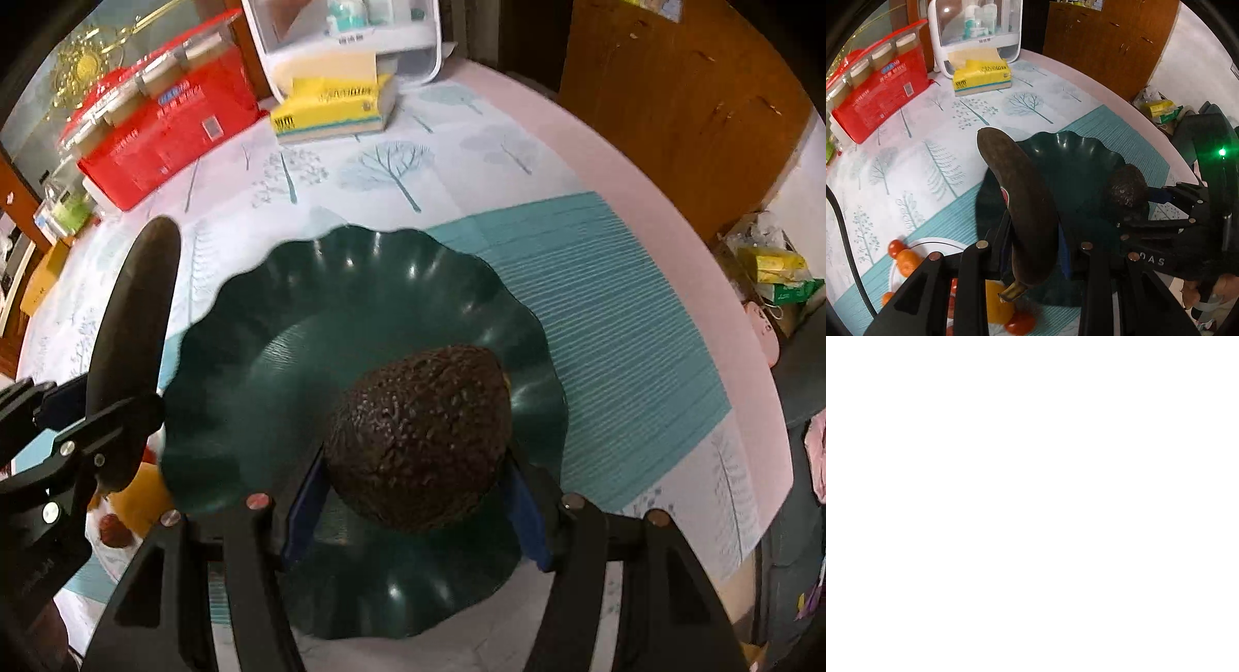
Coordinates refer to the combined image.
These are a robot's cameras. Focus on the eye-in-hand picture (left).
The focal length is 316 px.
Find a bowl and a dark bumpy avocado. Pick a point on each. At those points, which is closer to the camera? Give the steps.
Bowl: pixel (310, 342), depth ≈ 18.8 cm
Dark bumpy avocado: pixel (424, 434), depth ≈ 8.5 cm
Depths: 8.5 < 18.8
Closer: dark bumpy avocado
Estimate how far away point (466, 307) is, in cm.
17.7
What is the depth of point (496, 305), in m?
0.169
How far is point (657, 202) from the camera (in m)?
0.231
